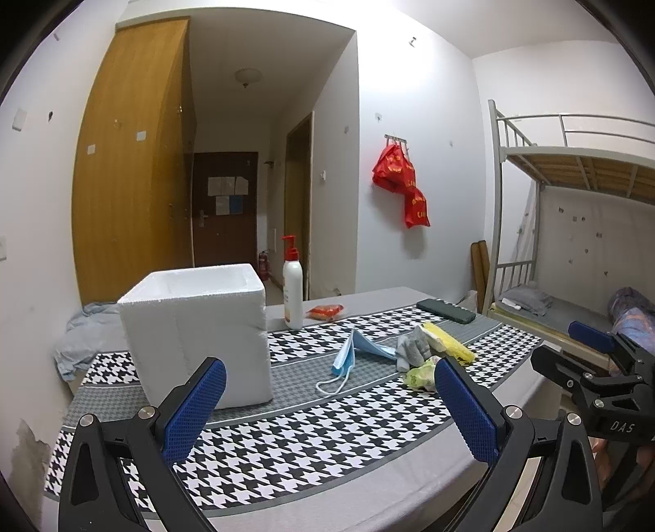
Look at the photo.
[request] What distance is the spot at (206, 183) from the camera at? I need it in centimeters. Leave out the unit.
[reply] 332.2
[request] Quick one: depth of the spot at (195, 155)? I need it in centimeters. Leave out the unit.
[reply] 311.0
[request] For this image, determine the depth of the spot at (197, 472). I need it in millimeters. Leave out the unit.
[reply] 182
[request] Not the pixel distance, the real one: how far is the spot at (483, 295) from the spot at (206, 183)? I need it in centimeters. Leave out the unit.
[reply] 397.7
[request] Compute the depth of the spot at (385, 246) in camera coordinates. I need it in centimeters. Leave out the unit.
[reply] 172.1
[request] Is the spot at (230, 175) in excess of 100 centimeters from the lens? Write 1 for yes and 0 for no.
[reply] 1
